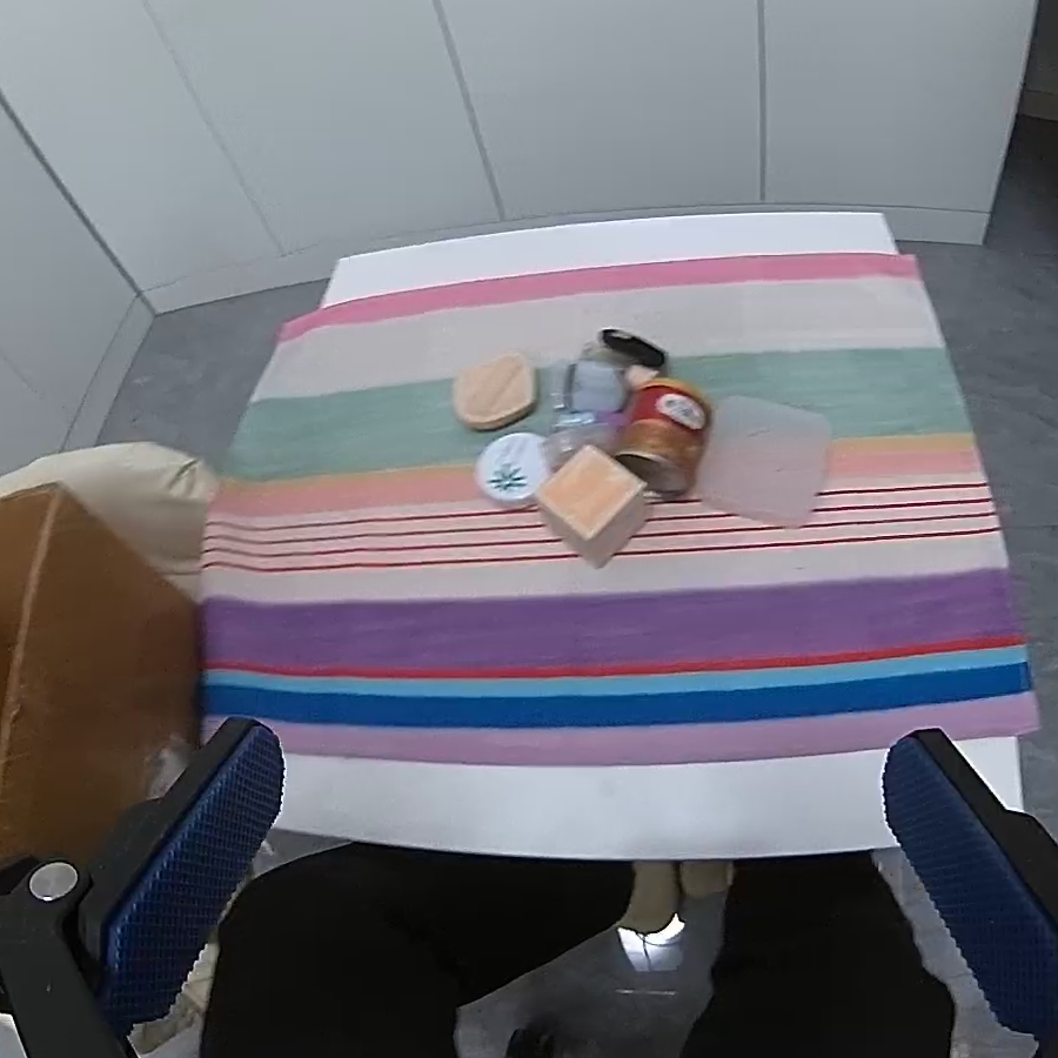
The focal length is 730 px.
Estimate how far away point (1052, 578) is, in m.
0.861
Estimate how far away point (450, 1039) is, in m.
0.337
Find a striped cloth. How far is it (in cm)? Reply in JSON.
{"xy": [611, 628], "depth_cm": 45.9}
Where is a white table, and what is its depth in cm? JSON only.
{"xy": [635, 804], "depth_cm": 40.4}
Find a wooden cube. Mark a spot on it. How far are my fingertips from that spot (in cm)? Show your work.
Where the fingertips would meet: pixel (584, 723), depth ≈ 12.9 cm
Wooden cube: pixel (593, 503), depth ≈ 45.4 cm
Forward = object depth - fingertip depth = 45.4 - 12.9 = 32.5 cm
Right of the fingertips ≈ 0.8 cm
Down from the fingertips ≈ -4.8 cm
Total distance = sqrt(forward^2 + right^2 + down^2) = sqrt(32.5^2 + 0.8^2 + (-4.8)^2) = 32.9 cm
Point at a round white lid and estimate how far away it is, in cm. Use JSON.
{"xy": [514, 466], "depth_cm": 51.1}
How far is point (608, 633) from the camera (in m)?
0.459
